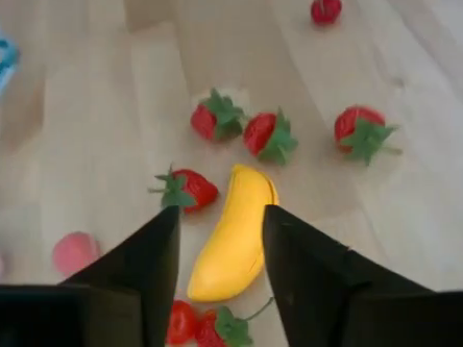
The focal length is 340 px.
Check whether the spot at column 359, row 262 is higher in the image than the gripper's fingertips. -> No
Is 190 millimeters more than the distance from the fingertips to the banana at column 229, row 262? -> Yes
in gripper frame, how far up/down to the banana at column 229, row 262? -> Down 66 millimeters
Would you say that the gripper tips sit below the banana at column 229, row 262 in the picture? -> No
